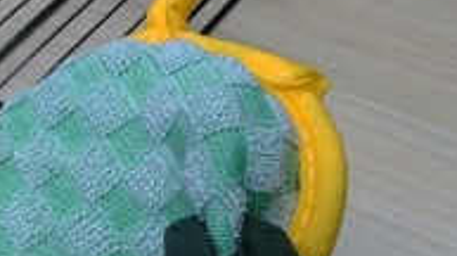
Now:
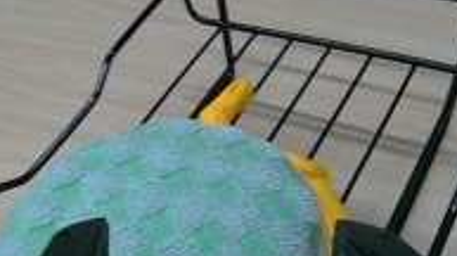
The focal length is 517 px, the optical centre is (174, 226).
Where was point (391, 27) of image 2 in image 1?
out of view
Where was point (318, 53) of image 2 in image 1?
out of view
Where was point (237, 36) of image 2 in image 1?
out of view
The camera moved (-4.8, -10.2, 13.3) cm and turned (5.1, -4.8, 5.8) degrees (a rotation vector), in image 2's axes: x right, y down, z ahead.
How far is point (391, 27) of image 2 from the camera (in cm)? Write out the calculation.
In image 1: out of view, so can't triangulate
Depth by eye: about 26.7 cm
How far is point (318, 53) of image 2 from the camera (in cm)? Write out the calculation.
In image 1: out of view, so can't triangulate
Depth by eye: about 26.7 cm
